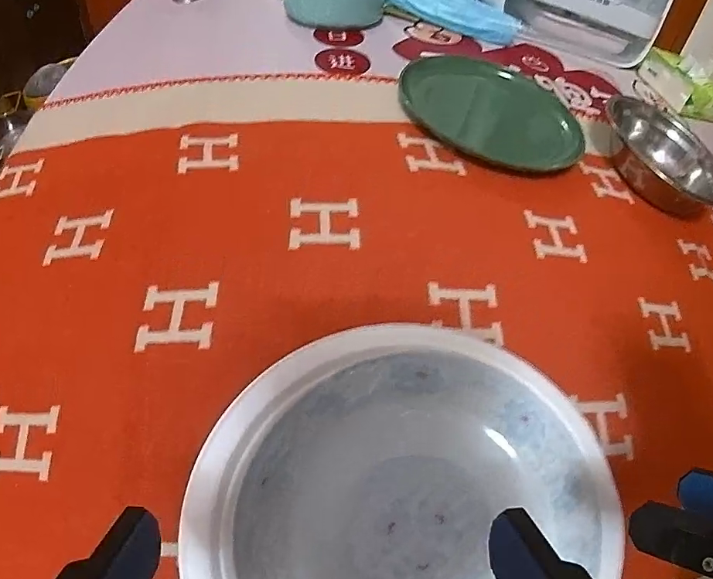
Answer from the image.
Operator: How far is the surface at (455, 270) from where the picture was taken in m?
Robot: 0.306
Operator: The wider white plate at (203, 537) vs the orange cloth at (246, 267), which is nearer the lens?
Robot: wider white plate
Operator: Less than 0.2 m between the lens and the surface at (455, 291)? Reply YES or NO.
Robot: NO
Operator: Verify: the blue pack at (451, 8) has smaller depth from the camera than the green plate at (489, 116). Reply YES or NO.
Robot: NO
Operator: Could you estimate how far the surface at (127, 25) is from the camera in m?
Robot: 0.493
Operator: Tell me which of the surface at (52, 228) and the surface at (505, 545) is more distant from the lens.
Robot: surface at (52, 228)
